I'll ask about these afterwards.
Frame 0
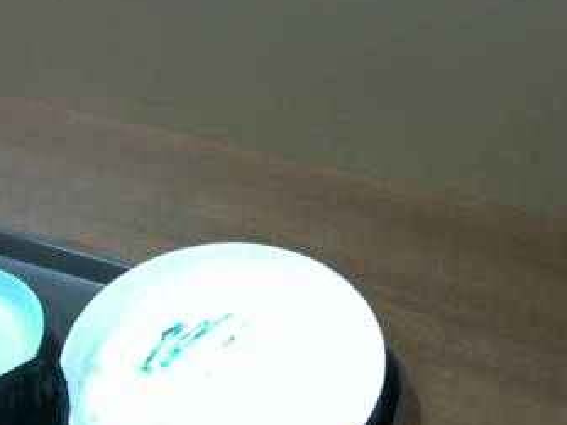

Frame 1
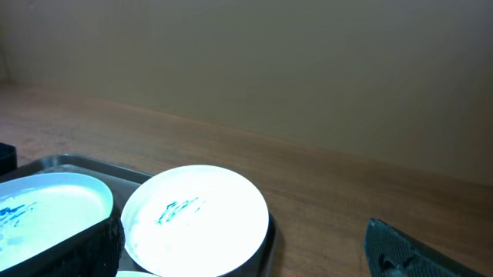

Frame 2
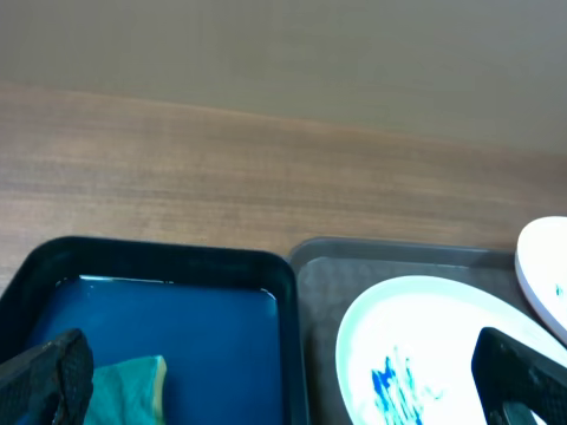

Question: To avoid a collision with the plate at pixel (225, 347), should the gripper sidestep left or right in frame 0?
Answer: right

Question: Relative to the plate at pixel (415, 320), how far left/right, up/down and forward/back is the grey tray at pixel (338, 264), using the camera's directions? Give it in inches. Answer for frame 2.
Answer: left by 2.3 in / up by 1.6 in / forward by 1.6 in

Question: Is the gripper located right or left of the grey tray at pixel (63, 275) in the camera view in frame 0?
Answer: right

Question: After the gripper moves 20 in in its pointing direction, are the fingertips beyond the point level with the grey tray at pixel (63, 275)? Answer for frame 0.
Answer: yes

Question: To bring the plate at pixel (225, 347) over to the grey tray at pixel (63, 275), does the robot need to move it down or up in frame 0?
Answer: up

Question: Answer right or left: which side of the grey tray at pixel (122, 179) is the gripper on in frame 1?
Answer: right

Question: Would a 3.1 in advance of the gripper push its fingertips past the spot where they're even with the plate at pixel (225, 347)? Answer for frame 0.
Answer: no

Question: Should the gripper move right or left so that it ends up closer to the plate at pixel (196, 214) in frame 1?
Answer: left

